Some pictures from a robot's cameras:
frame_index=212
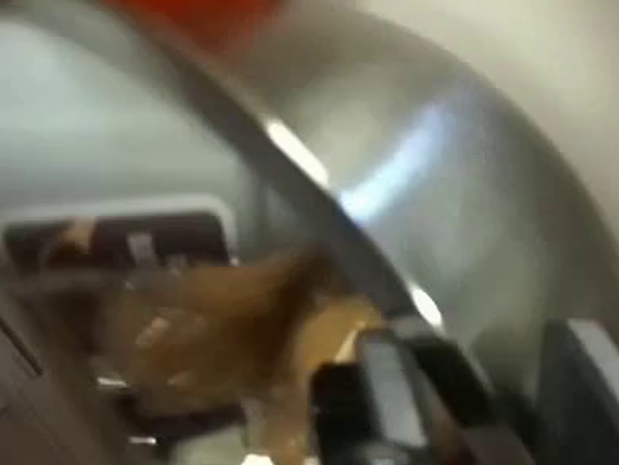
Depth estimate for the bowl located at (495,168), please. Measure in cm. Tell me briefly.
That's 19.1 cm.

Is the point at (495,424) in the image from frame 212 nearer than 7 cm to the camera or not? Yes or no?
No.

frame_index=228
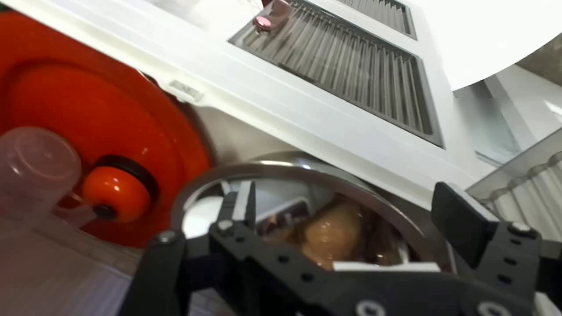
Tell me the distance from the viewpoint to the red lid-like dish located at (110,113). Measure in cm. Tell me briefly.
29.7 cm.

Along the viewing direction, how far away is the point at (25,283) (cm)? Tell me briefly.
It's roughly 39.6 cm from the lens.

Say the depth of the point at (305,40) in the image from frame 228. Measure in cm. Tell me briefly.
Looks like 32.8 cm.

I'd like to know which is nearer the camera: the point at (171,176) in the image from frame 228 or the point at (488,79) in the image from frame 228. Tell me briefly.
The point at (171,176) in the image from frame 228, it seems.

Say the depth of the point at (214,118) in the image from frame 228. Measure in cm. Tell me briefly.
The camera is 27.4 cm from the point at (214,118) in the image from frame 228.

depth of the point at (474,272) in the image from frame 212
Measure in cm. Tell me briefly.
It's roughly 17.8 cm from the lens.

